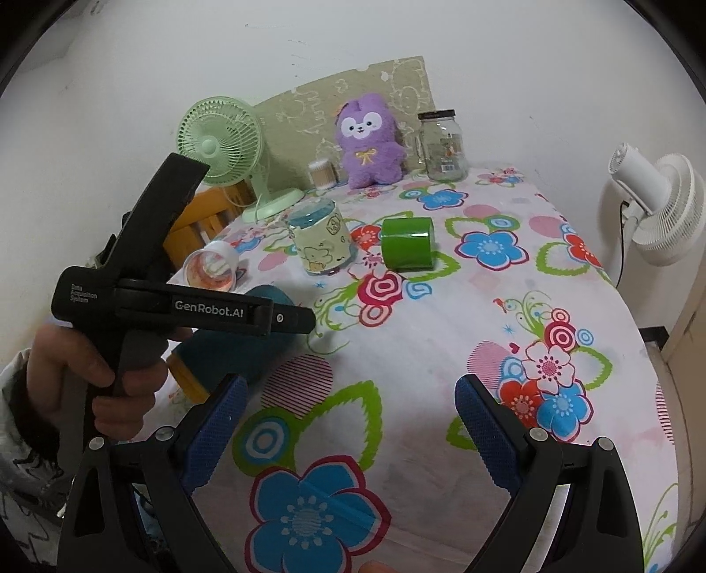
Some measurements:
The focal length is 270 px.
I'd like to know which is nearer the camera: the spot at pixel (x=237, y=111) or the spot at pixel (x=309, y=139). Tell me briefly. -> The spot at pixel (x=237, y=111) is the nearer one.
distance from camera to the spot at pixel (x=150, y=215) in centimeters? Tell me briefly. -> About 11.2 cm from the camera.
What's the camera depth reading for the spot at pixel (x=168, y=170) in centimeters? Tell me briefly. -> The camera is 11.4 cm from the spot at pixel (x=168, y=170).
